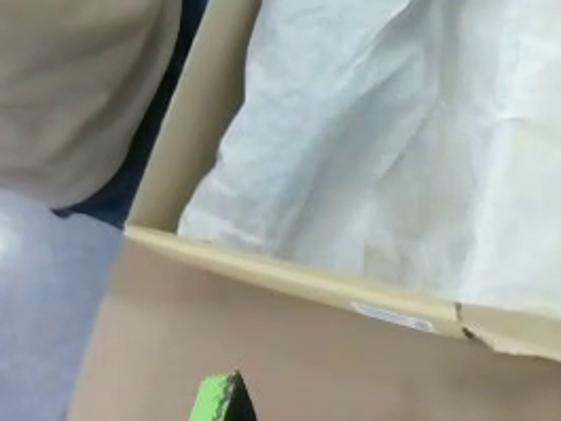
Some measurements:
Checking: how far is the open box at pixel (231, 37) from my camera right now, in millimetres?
529
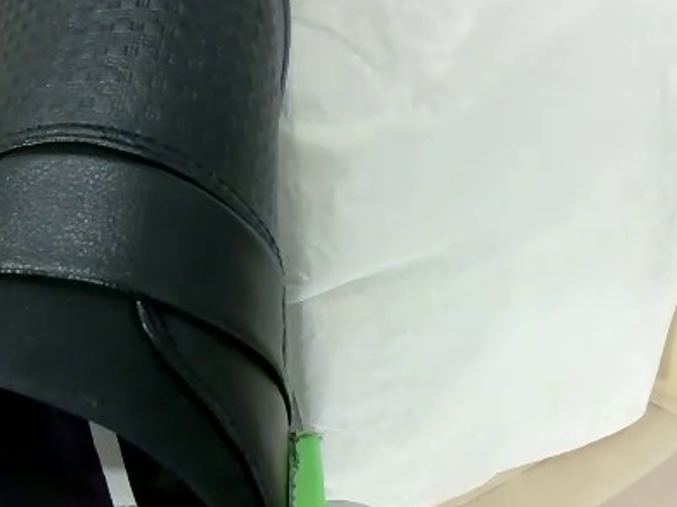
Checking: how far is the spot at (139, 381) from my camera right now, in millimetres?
78
